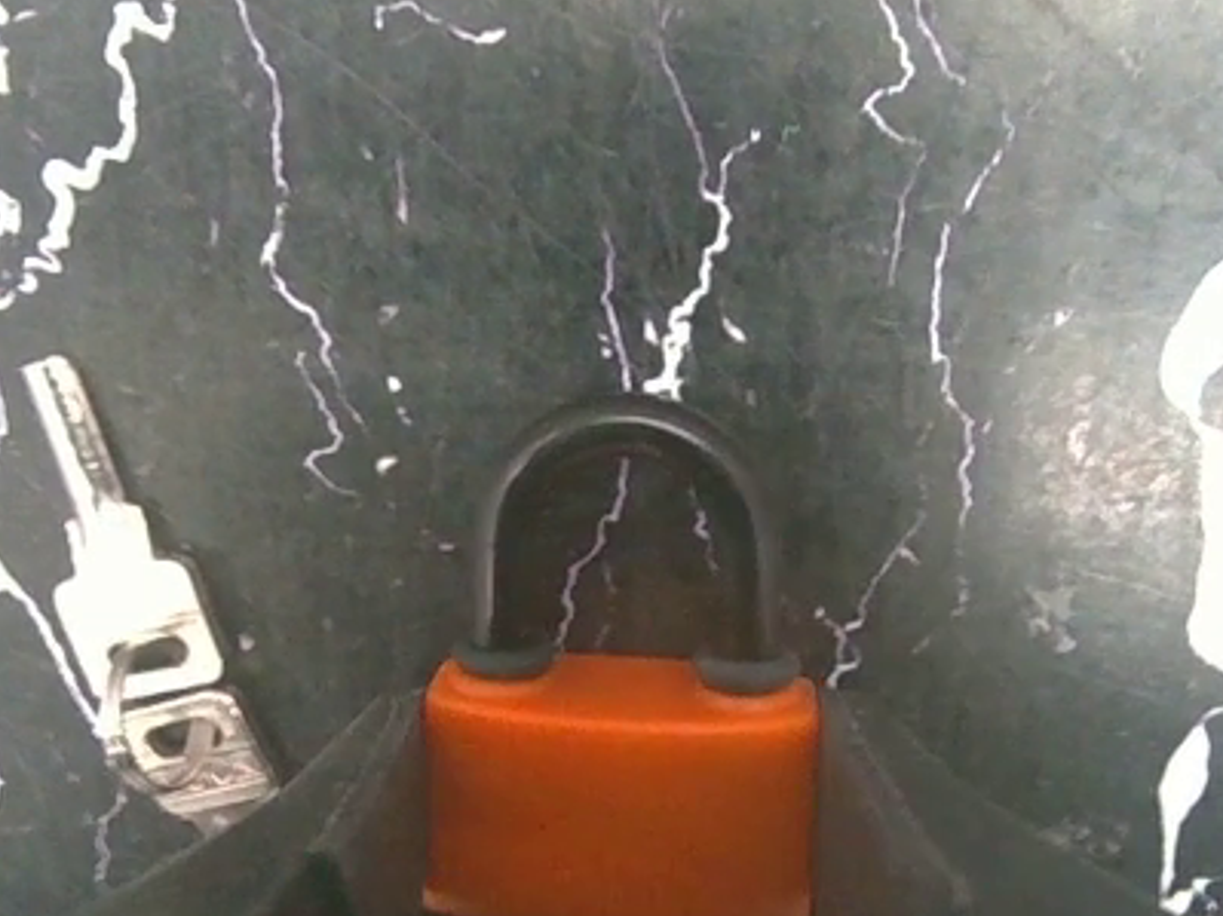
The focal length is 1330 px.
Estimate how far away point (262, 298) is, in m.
0.14
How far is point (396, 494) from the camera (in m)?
0.15
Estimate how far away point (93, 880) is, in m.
0.17
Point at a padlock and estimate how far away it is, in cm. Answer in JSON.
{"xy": [623, 767], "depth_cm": 13.2}
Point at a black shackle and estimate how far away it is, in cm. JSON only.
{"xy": [623, 424], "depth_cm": 14.0}
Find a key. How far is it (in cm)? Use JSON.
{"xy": [127, 601], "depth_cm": 15.4}
